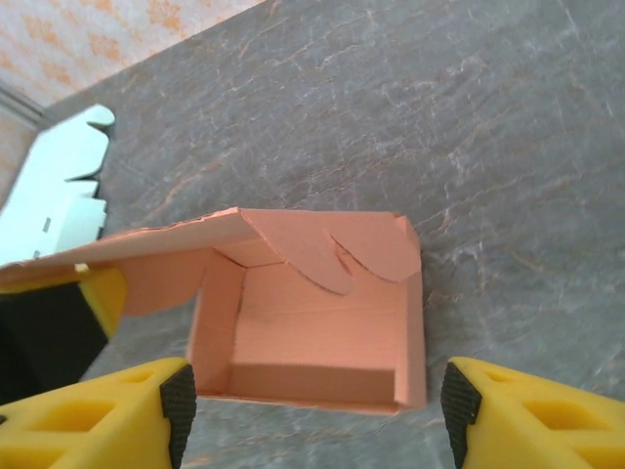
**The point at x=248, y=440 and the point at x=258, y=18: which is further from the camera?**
the point at x=258, y=18

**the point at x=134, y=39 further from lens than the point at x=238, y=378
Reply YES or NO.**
YES

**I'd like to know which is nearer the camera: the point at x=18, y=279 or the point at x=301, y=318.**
the point at x=18, y=279

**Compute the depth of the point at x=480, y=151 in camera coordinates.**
around 26.1 cm

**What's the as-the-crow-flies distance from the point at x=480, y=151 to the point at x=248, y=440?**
around 25.3 cm

